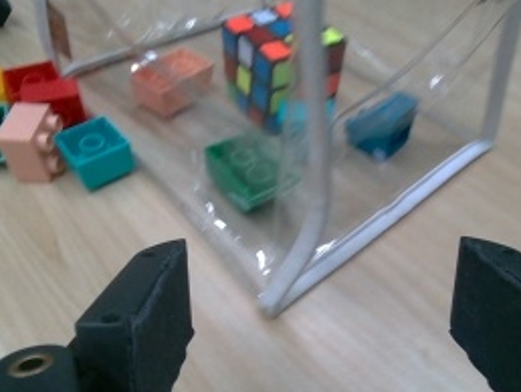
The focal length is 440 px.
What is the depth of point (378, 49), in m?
0.373
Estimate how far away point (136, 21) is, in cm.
37.7
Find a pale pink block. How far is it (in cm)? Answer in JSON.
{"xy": [31, 126], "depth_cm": 23.4}
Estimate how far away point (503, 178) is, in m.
0.281
